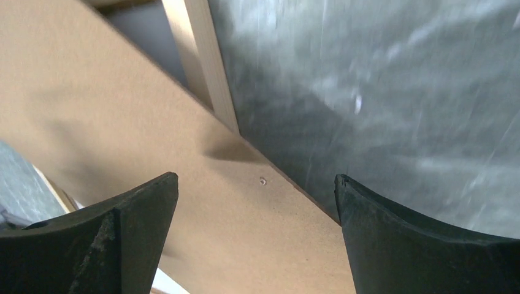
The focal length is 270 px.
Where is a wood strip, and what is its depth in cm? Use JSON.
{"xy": [188, 13], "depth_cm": 14.2}
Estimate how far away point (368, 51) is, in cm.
13.4
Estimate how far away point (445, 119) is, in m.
0.135
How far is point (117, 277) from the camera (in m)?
0.089
